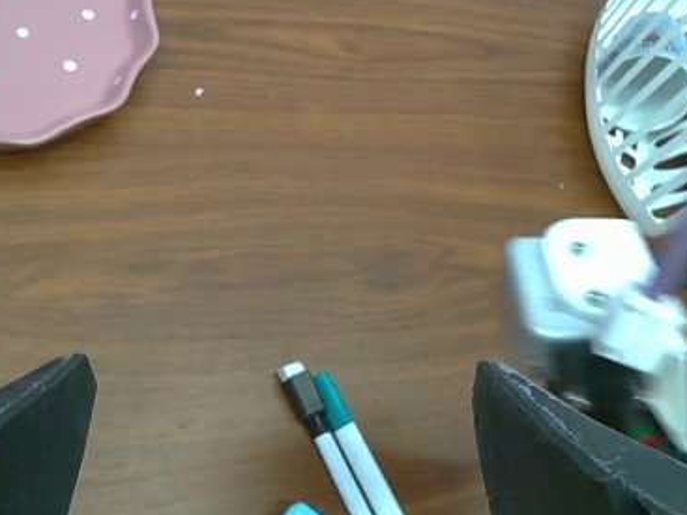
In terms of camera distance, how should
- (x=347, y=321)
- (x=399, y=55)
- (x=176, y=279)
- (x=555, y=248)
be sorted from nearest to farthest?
(x=555, y=248) → (x=176, y=279) → (x=347, y=321) → (x=399, y=55)

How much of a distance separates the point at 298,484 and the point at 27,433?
26.9cm

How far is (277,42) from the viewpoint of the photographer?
489 mm

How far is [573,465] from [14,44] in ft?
1.318

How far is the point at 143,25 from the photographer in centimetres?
42.8

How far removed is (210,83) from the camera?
45.3 centimetres

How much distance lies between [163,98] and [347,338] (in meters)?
0.180

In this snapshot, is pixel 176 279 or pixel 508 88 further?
pixel 508 88

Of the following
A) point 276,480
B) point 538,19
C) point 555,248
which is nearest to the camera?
point 555,248

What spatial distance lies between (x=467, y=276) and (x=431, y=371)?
73mm

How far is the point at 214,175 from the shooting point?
42.5 centimetres

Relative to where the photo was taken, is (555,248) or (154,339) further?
(154,339)

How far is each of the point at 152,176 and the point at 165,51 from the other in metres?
0.093

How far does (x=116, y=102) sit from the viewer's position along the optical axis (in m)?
0.393

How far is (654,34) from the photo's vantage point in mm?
542

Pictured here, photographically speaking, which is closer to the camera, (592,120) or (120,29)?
(120,29)

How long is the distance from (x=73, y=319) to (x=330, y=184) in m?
0.176

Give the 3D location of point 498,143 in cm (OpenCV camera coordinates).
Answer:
(11.1, -8.2, 52.8)

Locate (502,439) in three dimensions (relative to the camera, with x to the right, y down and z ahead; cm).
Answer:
(2.8, 3.1, 12.7)

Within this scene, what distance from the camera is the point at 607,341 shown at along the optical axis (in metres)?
0.206

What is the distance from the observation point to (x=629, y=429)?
238 mm

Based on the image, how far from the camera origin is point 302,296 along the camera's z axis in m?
0.413

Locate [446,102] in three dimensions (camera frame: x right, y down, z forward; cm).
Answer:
(7.4, -11.2, 52.6)
